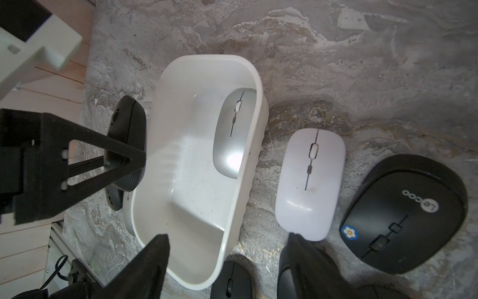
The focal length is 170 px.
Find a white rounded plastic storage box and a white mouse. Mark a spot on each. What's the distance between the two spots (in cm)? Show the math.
White rounded plastic storage box: at (190, 202), depth ~ 27.4 cm
White mouse: at (314, 158), depth ~ 17.0 cm
Difference across the image ~ 16.9 cm
Depth difference = 27.4 - 17.0 = 10.4 cm
Straight-line distance = sqrt(difference across the image**2 + depth difference**2) = sqrt(16.9**2 + 10.4**2) = 19.8 cm
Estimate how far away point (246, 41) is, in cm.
24.8
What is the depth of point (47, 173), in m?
0.109
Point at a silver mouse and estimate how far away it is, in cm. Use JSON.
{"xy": [238, 108], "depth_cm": 21.7}
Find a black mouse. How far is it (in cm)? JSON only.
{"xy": [405, 214], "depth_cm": 13.1}
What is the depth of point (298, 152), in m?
0.179
